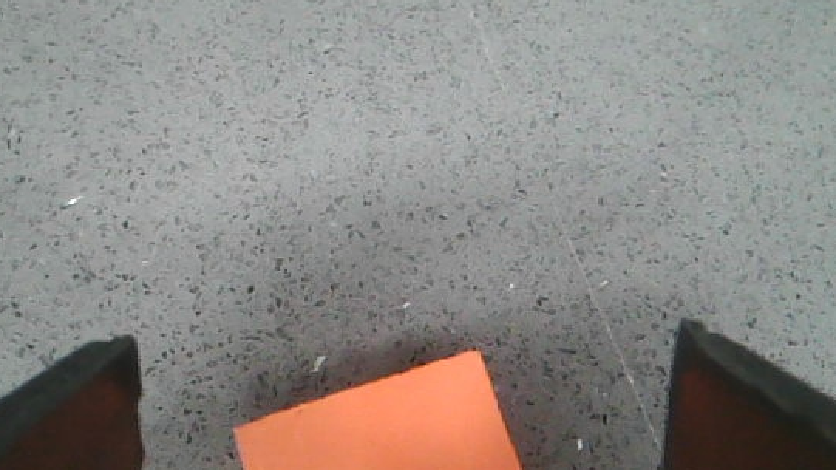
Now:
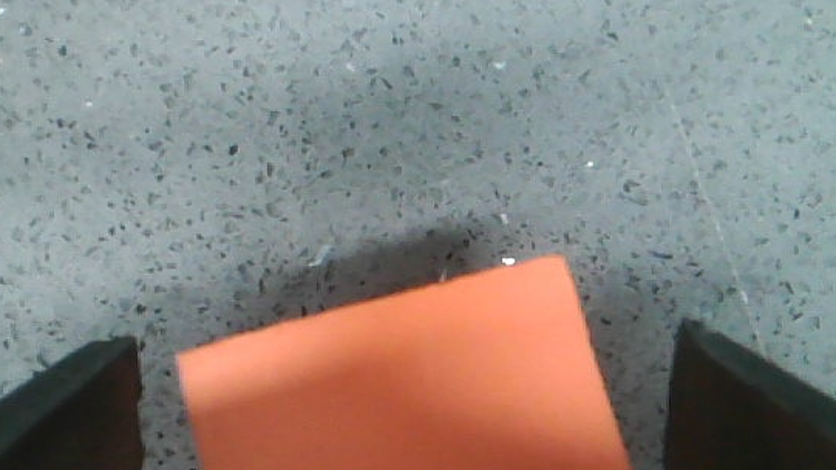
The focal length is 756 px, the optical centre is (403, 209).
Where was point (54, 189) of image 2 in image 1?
[121, 326]
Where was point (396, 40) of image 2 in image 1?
[366, 203]
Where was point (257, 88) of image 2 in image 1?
[266, 243]
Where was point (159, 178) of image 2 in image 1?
[198, 313]
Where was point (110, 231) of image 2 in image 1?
[163, 354]
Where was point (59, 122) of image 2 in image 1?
[124, 277]
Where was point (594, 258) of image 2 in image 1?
[518, 356]
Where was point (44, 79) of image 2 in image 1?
[112, 246]
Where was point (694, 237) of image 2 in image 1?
[591, 336]
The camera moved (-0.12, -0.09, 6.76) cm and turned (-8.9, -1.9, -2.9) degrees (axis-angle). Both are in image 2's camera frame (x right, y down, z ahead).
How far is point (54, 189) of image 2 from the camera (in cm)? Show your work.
Match in image 1: (121, 326)
Lens distortion: small
With the camera's turn undone = (121, 326) rotated by (8.9, 1.9, 2.9) degrees = (149, 194)
Parallax in x = 149 - 54 = 95 px
Pixels from centre = 149 - 403 = -254 px
Depth = (focal length * move right - pixels from centre * move ahead) / parallax = (756 * (-0.12) - (-254) * 6.76) / 95 = (-90.72 - (-1717.04)) / 95 = 1626.32 / 95 = 17.1 cm
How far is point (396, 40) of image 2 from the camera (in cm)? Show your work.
Match in image 1: (366, 203)
Lens distortion: small
With the camera's turn undone = (366, 203) rotated by (8.9, 1.9, 2.9) degrees = (394, 83)
Parallax in y = 83 - 40 = 43 px
Pixels from centre = 83 - 209 = -126 px
Depth = (focal length * move down - pixels from centre * move ahead) / parallax = (756 * (-0.09) - (-126) * 6.76) / 43 = (-68.04 - (-851.76)) / 43 = 783.72 / 43 = 18.2 cm
